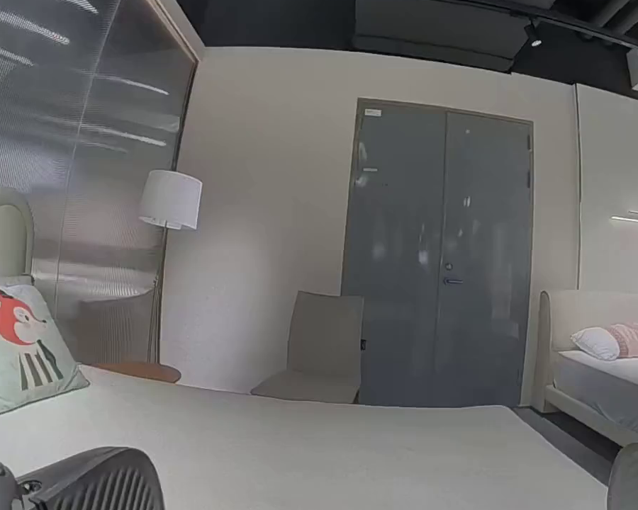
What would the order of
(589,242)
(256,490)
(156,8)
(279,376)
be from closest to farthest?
(256,490)
(279,376)
(156,8)
(589,242)

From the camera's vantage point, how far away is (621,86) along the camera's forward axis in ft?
9.26

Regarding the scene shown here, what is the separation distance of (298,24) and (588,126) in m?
2.64

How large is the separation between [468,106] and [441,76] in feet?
1.12

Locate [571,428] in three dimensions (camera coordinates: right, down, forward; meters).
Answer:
(1.640, 1.190, 2.168)

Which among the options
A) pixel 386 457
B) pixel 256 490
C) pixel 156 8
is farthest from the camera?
pixel 156 8

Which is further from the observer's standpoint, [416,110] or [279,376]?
[416,110]

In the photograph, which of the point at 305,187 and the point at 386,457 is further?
the point at 305,187

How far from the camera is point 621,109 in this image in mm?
2762

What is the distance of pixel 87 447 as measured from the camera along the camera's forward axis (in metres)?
0.77

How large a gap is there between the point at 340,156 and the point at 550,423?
97.60 inches

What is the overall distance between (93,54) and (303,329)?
186.2cm

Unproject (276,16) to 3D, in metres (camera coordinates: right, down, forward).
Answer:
(-0.445, -2.047, 3.114)

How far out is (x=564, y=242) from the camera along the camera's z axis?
2779 mm

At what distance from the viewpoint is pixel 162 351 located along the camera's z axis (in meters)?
2.96

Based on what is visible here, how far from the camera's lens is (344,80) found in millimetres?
3004

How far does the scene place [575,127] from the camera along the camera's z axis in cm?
282.1

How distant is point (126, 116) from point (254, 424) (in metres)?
2.07

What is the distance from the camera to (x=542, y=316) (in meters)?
2.68

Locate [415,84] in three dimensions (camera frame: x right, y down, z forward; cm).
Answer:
(72.7, -136.4, 295.7)

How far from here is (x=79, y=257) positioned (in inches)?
77.09

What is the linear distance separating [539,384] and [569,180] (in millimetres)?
1679
